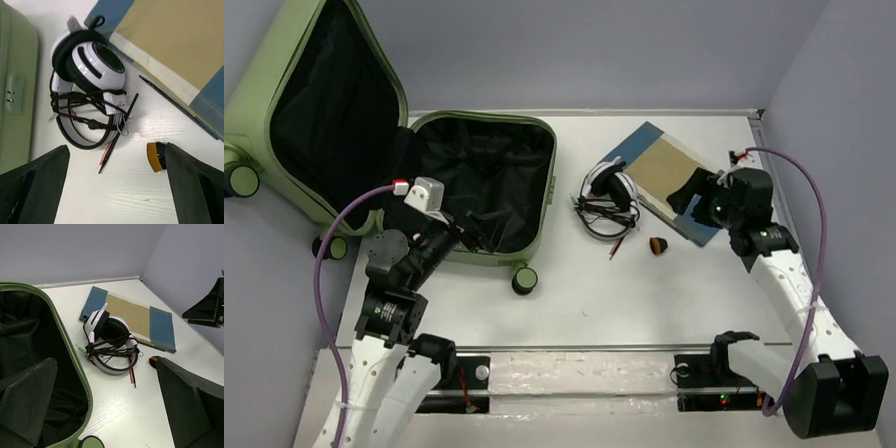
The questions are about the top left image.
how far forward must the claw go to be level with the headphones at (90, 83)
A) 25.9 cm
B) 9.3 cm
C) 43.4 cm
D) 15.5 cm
D
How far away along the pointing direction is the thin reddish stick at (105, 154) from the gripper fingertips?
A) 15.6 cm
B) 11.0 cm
B
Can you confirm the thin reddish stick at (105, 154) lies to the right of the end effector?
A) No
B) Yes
A
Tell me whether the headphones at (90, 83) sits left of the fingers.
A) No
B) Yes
B
